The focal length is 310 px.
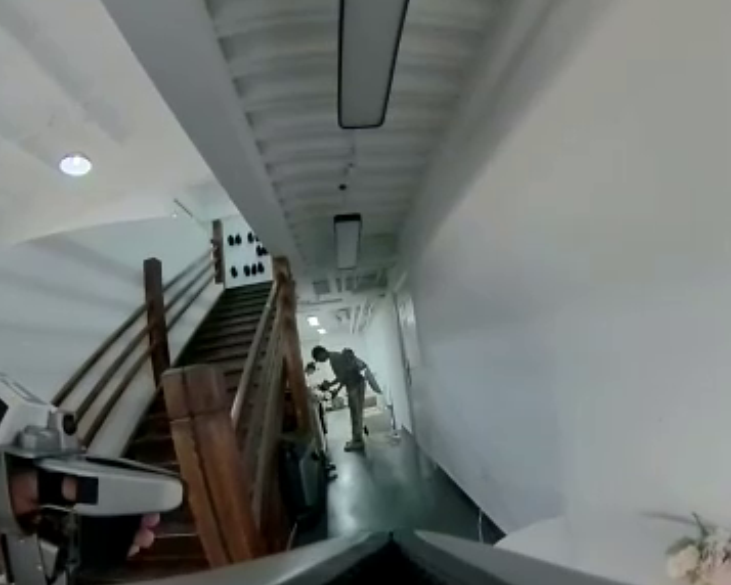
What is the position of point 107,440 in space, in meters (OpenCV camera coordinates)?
(-2.012, 0.988, 1.812)

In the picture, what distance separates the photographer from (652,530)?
1.286 feet

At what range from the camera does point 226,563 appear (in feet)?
2.439

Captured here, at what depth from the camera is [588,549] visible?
1.367 ft

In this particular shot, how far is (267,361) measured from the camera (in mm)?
1971

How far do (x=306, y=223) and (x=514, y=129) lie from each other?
223.6 centimetres

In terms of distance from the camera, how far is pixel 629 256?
694mm

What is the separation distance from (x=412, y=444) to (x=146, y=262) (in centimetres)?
391.4

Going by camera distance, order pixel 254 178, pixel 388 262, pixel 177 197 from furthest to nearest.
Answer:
1. pixel 177 197
2. pixel 388 262
3. pixel 254 178

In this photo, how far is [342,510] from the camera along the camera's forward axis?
2.187 meters

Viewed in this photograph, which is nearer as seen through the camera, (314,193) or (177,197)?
(314,193)

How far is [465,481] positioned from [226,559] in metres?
1.880

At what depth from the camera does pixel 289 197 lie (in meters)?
2.588

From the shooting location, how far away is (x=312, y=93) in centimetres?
160.2

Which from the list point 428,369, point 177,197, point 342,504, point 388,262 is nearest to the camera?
point 342,504

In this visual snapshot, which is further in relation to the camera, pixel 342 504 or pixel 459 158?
pixel 342 504

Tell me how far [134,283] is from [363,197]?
2.439 metres

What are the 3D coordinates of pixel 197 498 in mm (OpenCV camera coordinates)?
(-567, 628, 791)

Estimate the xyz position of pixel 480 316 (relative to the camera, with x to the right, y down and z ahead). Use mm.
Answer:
(648, 116, 1688)

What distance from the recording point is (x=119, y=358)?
2.304 meters

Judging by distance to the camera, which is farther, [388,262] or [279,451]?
[388,262]

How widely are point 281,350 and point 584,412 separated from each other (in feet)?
7.638

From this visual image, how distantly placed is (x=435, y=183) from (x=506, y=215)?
3.328 ft
